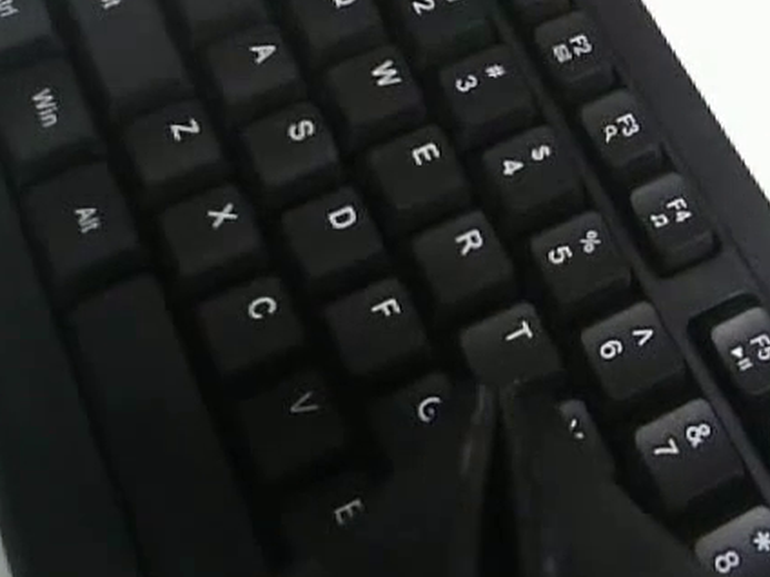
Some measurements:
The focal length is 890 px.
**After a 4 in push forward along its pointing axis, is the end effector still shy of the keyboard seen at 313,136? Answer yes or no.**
no

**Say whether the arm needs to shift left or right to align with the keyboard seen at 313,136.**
left

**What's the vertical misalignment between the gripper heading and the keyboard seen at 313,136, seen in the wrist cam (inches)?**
1.4 in up

